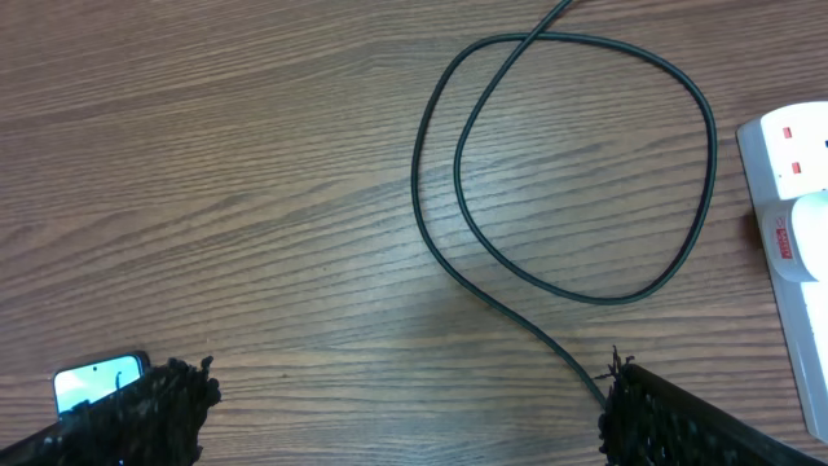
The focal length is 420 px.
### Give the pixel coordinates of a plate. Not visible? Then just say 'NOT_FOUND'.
NOT_FOUND

### Do I correct left or right to get aligned with the white socket strip seen at x=792, y=194? Not visible? Then just say 'NOT_FOUND'.
right

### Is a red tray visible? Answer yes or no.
no

